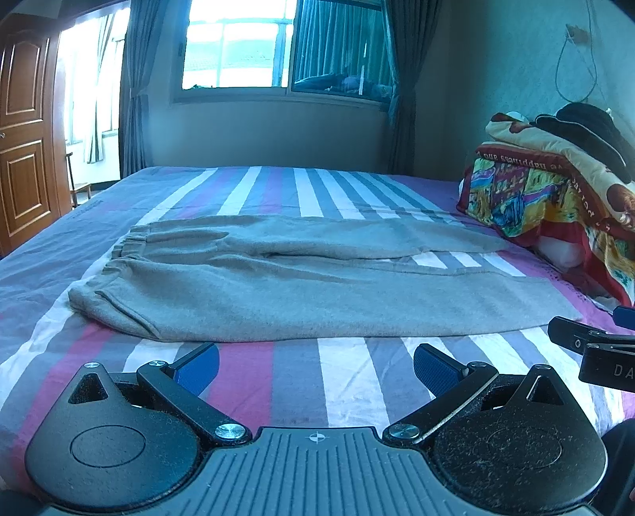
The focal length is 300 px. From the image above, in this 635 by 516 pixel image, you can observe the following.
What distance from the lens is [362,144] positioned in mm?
1933

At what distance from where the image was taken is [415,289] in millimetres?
394

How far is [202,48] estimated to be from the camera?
61.62 inches

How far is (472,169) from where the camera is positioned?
3.156ft

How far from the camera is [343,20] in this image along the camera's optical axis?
5.627 feet

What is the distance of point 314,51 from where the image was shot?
181.6cm

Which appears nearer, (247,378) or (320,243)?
(247,378)

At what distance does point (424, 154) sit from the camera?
1.931 m

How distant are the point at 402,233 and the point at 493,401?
0.533 meters

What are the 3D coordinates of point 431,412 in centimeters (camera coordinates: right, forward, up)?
(2.9, 6.5, -3.7)

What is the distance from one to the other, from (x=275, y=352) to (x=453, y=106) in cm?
213.1

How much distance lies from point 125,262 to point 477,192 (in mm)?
1041

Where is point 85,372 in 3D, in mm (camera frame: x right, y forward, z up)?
(-76, 69, -34)

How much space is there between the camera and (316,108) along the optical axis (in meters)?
1.787

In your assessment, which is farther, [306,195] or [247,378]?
[306,195]

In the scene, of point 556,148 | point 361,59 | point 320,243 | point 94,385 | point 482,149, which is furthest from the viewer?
point 361,59

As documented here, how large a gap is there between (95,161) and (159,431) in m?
3.770

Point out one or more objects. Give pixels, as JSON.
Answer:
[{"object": "wooden door", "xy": [24, 131]}]
